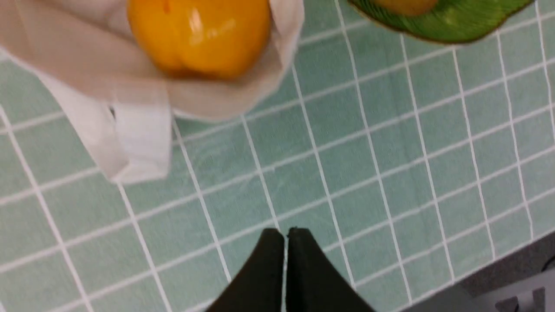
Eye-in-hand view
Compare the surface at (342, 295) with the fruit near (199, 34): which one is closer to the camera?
the surface at (342, 295)
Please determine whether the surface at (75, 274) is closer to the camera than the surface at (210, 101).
nope
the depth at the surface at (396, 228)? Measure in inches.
13.2 in
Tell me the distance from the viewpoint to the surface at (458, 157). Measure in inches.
13.6 in
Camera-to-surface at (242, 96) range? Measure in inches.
7.8 in
